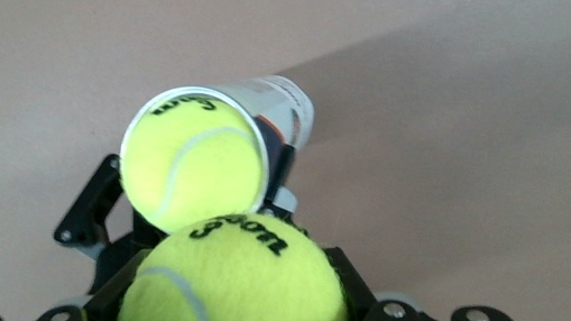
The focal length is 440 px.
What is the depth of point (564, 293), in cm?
39.0
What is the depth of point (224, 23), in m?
0.411
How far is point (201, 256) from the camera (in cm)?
11.3
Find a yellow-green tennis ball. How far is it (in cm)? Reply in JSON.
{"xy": [236, 293], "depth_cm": 10.5}
